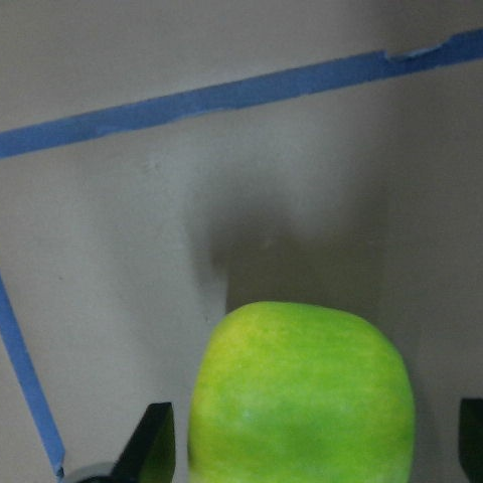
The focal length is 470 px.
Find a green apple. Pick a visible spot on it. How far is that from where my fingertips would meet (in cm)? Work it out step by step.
Where the fingertips would meet: pixel (313, 410), depth ≈ 16.0 cm
Green apple: pixel (302, 397), depth ≈ 13.7 cm
Ahead = object depth − fingertip depth = 13.7 − 16.0 = -2.3 cm
Right of the fingertips ≈ -0.5 cm
Down from the fingertips ≈ -1.2 cm
Straight-line distance = √(ahead² + right² + down²) = √((-2.3)² + (-0.5)² + (-1.2)²) = 2.6 cm
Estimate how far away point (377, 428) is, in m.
0.138
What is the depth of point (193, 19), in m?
0.157
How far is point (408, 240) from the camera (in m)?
0.174
